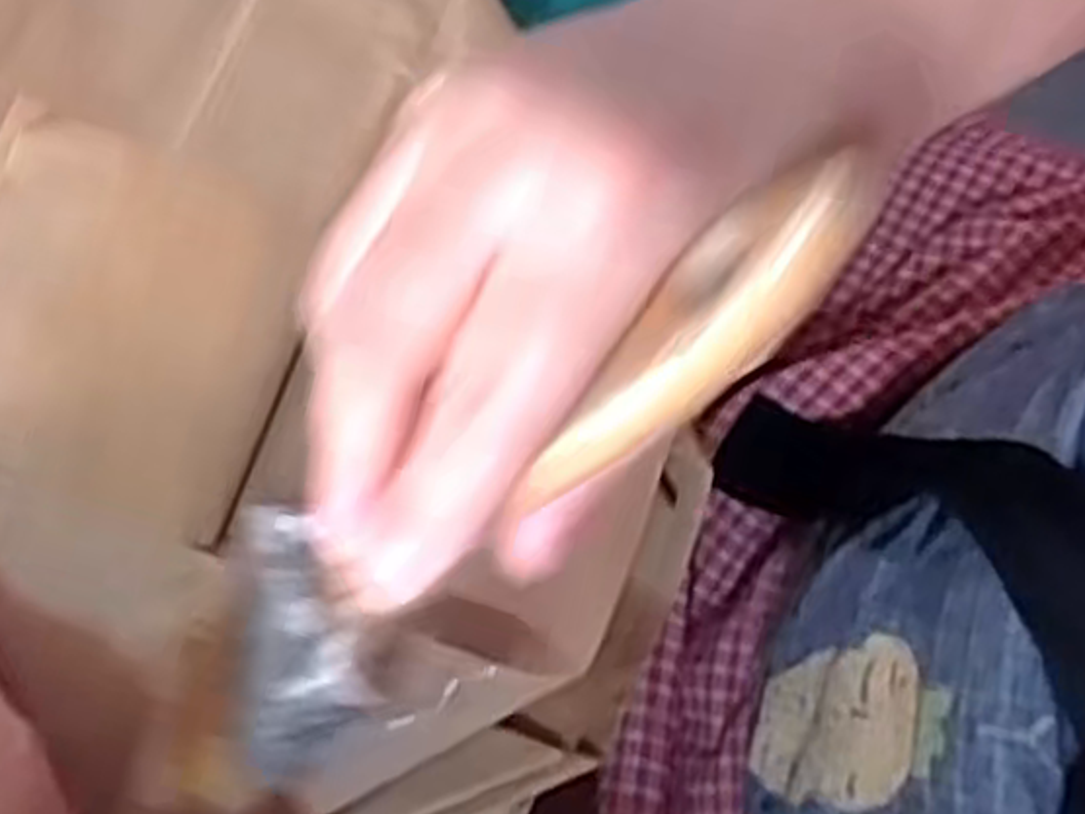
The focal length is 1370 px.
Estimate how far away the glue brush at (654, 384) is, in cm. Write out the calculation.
Opposite edges: (170, 802), (857, 150)
Physical size across the line of sight ≈ 16.1 cm
Apparent size = √((857 - 170)² + (802 - 150)²) = 947 px
Distance from the camera = focal length · physical size / apparent size = 1370 · 16.1 / 947 = 23.3 cm
